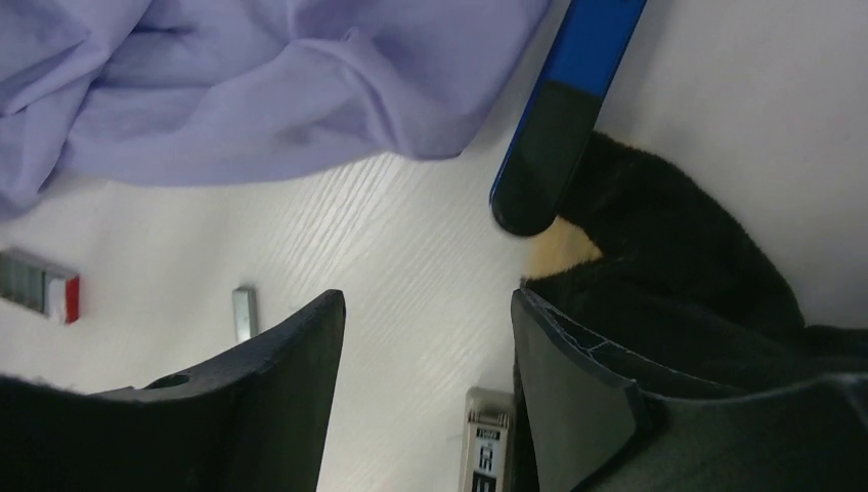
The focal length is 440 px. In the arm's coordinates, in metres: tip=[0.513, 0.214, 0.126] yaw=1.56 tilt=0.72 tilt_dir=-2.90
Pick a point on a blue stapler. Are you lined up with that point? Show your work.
Blue stapler: at (562, 110)
Going straight down, the gripper lands at: (470, 240)
Offset right in the picture ≈ 0.044 m
Offset up in the picture ≈ 0.064 m
Picture right, in the arm's axes = (cos(yaw), sin(yaw)) = (cos(1.56), sin(1.56)) = (0.011, 1.000)
Picture up, in the arm's axes = (-sin(yaw), cos(yaw)) = (-1.000, 0.011)
Move = offset right × picture right + offset up × picture up = 0.044 × (0.011, 1.000) + 0.064 × (-1.000, 0.011) = (-0.064, 0.045) m
Goal = tip + move = (0.513, 0.214) + (-0.064, 0.045) = (0.449, 0.259) m
Distance to move = √((-0.064)² + 0.045²) = 0.078 m
Lined up (within 0.02 m)? 0.078 ≥ 0.02, so no
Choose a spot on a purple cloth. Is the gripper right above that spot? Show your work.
Purple cloth: at (164, 91)
Going straight down, the gripper lands at: (470, 240)
Offset right in the picture ≈ -0.175 m
Offset up in the picture ≈ 0.084 m
Picture right, in the arm's axes = (cos(yaw), sin(yaw)) = (cos(1.56), sin(1.56)) = (0.011, 1.000)
Picture up, in the arm's axes = (-sin(yaw), cos(yaw)) = (-1.000, 0.011)
Move = offset right × picture right + offset up × picture up = -0.175 × (0.011, 1.000) + 0.084 × (-1.000, 0.011) = (-0.086, -0.174) m
Goal = tip + move = (0.513, 0.214) + (-0.086, -0.174) = (0.427, 0.040) m
Distance to move = √((-0.086)² + (-0.174)²) = 0.194 m
Lined up (within 0.02 m)? 0.194 ≥ 0.02, so no
